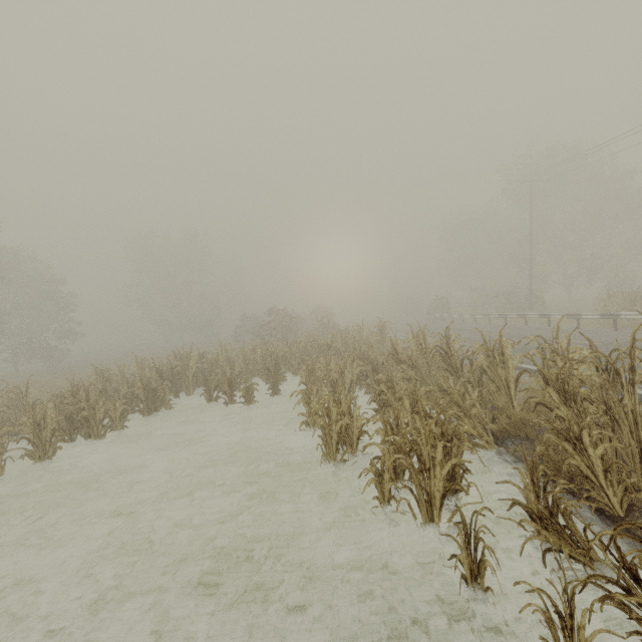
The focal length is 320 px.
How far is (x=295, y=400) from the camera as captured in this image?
12.7 meters

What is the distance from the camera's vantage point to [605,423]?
413cm

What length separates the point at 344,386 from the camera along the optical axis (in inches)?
390

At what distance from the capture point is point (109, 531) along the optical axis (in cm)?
582

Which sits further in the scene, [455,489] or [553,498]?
[455,489]

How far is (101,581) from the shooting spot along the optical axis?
4.64 metres

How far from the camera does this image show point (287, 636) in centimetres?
350

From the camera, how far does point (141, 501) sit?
22.1ft

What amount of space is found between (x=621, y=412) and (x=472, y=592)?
282 cm

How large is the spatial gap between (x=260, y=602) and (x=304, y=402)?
443 cm

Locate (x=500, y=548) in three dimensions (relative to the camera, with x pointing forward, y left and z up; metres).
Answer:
(4.34, -2.42, -3.07)

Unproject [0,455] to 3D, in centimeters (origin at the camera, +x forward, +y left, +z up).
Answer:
(748, 746, -314)

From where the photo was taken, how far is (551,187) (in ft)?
103

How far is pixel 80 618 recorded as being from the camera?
4.06m

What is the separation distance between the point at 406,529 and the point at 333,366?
5.23m

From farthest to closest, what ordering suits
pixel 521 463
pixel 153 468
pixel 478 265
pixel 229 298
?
1. pixel 229 298
2. pixel 478 265
3. pixel 153 468
4. pixel 521 463

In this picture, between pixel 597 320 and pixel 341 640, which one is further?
pixel 597 320

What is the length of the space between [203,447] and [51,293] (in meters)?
29.8

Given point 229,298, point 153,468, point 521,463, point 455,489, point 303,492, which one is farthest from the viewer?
point 229,298

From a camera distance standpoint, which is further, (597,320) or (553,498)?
(597,320)

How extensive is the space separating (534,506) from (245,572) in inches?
151

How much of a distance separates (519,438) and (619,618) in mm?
2846
